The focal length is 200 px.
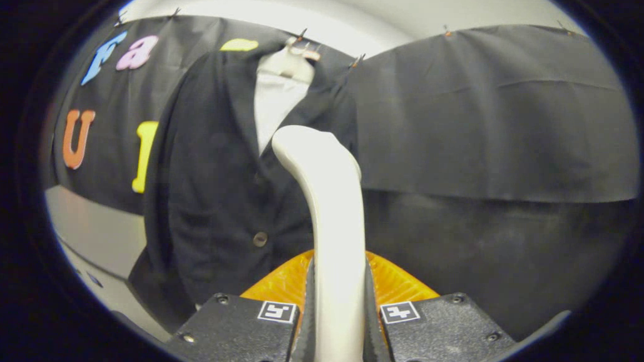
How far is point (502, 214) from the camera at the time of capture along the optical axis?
0.331 meters

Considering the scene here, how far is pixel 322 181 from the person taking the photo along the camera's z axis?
0.401 feet

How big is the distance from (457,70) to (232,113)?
643 millimetres

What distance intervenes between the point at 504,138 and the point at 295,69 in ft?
1.752

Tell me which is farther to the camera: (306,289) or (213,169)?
(213,169)

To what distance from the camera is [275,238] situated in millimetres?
338

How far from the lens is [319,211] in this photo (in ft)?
0.384

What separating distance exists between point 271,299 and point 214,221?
0.257 meters

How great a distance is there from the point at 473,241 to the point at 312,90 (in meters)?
0.563

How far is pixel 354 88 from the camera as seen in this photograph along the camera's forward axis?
883mm

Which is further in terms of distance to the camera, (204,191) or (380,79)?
(380,79)

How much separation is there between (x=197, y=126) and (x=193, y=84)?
11.0 cm

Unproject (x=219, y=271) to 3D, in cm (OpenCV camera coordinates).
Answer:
(-17.8, 17.7, 27.5)

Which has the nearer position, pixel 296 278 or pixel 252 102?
pixel 296 278

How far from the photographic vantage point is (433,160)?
51.1 centimetres

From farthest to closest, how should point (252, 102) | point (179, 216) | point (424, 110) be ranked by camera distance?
point (424, 110)
point (252, 102)
point (179, 216)

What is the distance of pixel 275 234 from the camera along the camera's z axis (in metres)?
0.338

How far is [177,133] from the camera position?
0.275m

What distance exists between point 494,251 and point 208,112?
27.64 inches

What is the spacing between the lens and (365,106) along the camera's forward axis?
79.0 centimetres

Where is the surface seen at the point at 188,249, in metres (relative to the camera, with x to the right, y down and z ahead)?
(-0.231, 0.134, 0.264)

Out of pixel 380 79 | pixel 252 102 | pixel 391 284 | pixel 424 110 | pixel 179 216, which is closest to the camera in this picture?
pixel 391 284

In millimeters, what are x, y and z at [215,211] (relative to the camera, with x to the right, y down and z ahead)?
(-172, 58, 289)
